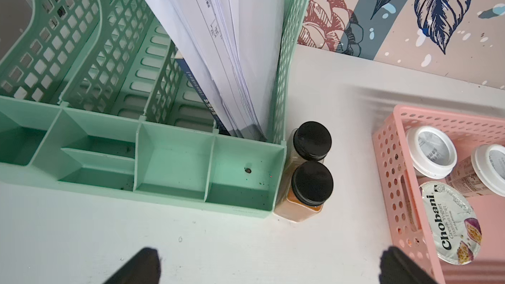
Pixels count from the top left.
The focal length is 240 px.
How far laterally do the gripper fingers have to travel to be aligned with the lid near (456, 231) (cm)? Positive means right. +24
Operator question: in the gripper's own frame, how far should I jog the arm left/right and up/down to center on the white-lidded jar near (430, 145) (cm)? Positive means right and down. (+23, +10)
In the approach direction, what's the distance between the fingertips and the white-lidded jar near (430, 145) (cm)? 23
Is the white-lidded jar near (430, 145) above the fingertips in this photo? yes
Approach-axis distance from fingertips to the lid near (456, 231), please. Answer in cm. 15
